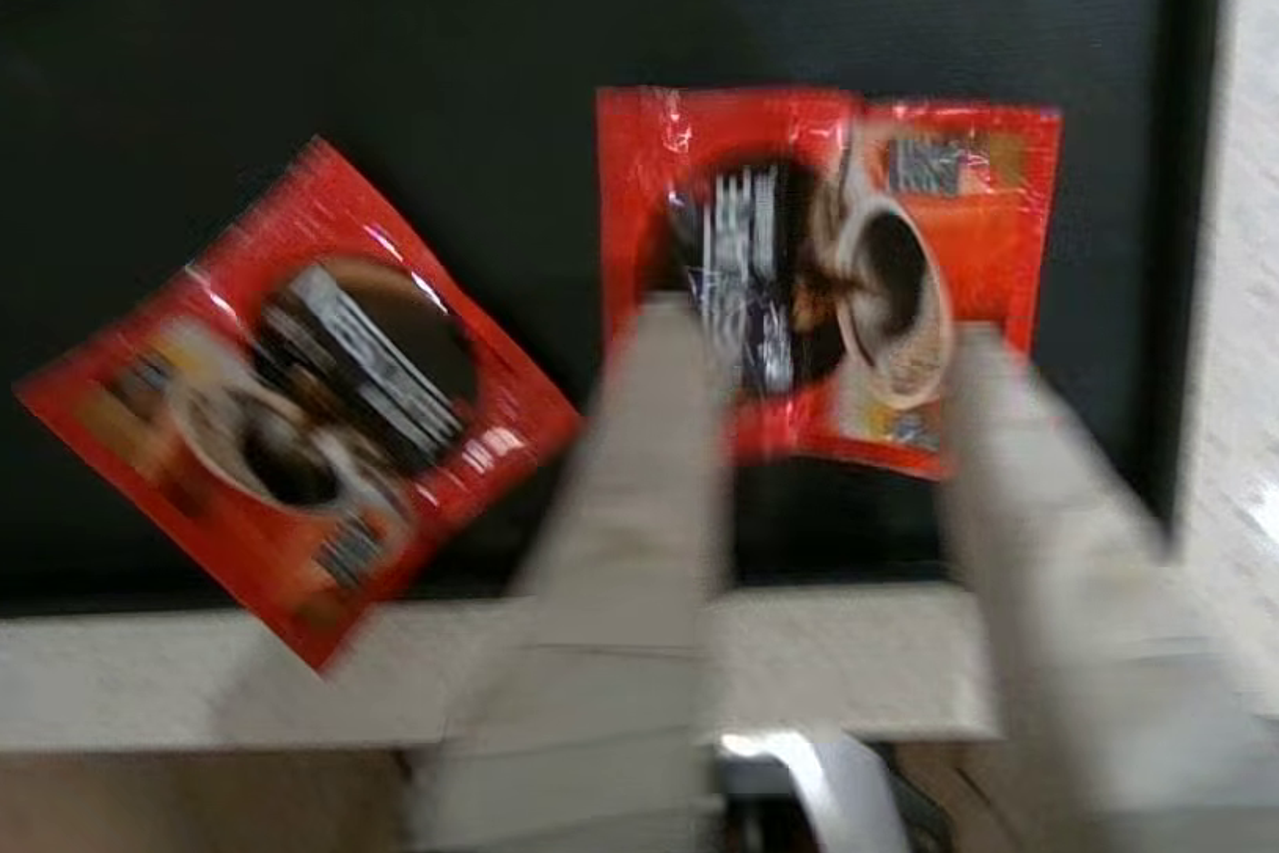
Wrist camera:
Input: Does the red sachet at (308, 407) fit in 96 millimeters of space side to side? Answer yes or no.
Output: Yes.
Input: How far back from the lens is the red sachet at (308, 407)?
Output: Approx. 171 millimeters.
